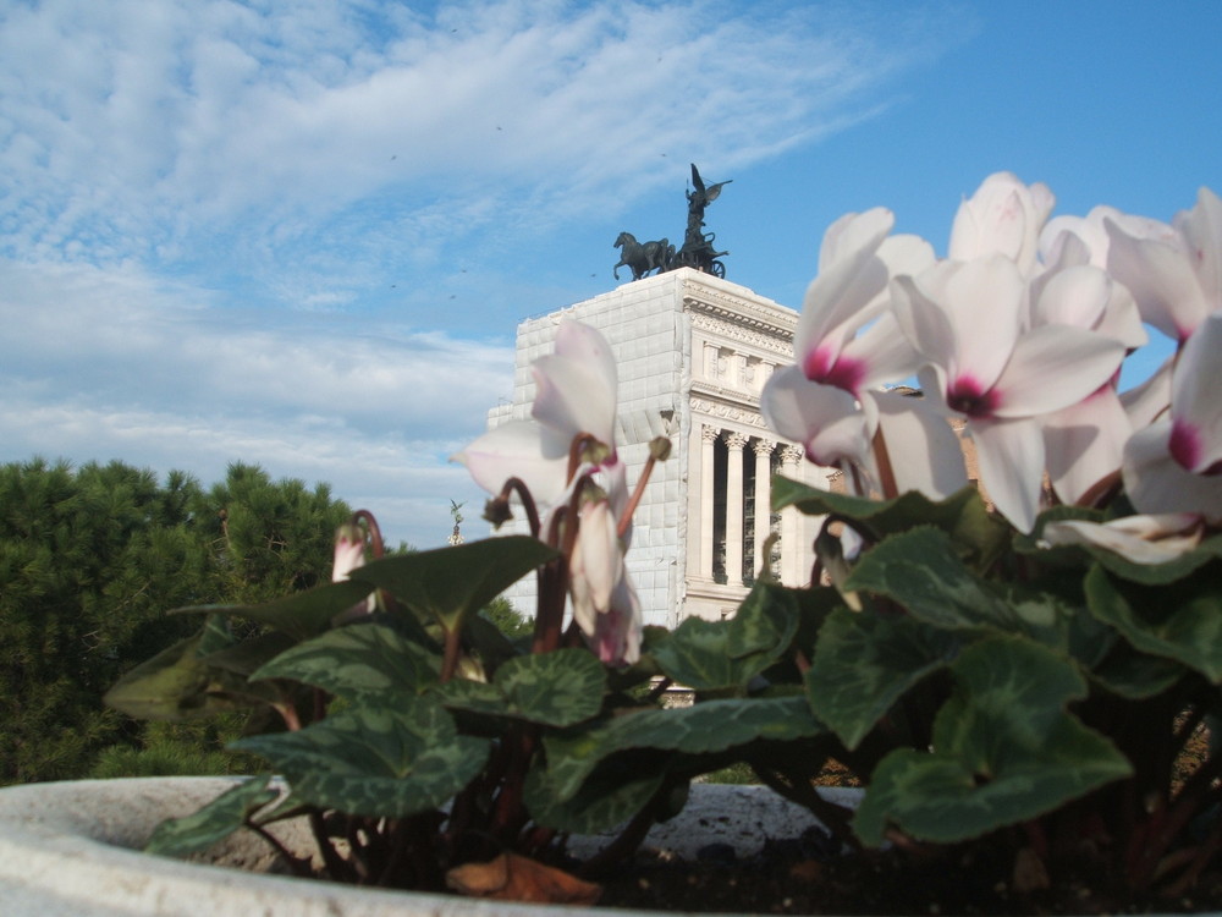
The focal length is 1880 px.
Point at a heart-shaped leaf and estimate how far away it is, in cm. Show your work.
Position in the image: (994, 750)
Edge pixels: (859, 835), (1084, 691)
Size in pixels = √((1084 - 859)² + (835 - 691)²) = 267 px
True size ≈ 5.0 cm
Distance = focal length × true size / size in pixels = 1880 × 5.0 / 267 = 35.2 cm
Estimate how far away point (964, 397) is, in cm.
40.0
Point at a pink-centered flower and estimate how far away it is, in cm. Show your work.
Position in the image: (846, 342)
Edge pixels: (814, 462), (882, 208)
Size in pixels = √((882 - 814)² + (462 - 208)²) = 263 px
True size ≈ 6.0 cm
Distance = focal length × true size / size in pixels = 1880 × 6.0 / 263 = 42.9 cm
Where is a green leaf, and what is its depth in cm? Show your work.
Position in the image: (678, 734)
Edge pixels: (549, 758), (808, 709)
Size in pixels = √((808 - 549)² + (758 - 709)²) = 264 px
True size ≈ 5.5 cm
Distance = focal length × true size / size in pixels = 1880 × 5.5 / 264 = 39.2 cm
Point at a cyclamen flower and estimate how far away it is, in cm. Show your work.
Position in the image: (550, 483)
Edge pixels: (560, 327), (614, 664)
Size in pixels = √((614 - 560)² + (664 - 327)²) = 341 px
True size ≈ 8.0 cm
Distance = focal length × true size / size in pixels = 1880 × 8.0 / 341 = 44.1 cm
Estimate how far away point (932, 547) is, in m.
0.383
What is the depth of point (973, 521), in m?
0.414
